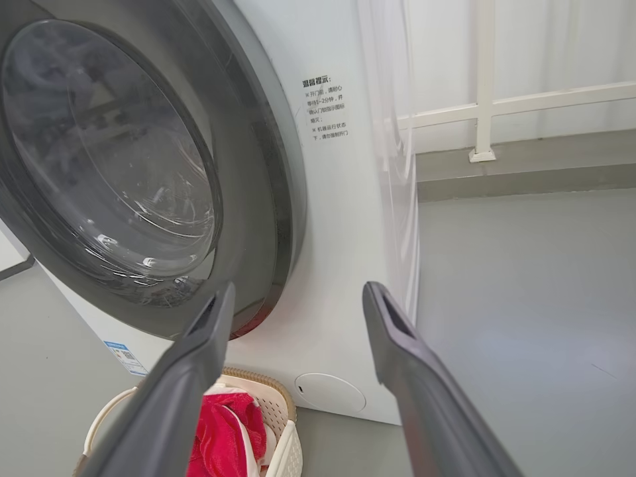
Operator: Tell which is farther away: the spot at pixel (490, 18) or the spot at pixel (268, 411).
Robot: the spot at pixel (490, 18)
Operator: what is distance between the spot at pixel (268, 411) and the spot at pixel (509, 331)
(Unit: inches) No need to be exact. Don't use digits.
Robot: nineteen inches
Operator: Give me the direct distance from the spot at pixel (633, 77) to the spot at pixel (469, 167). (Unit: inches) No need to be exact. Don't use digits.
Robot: twenty inches
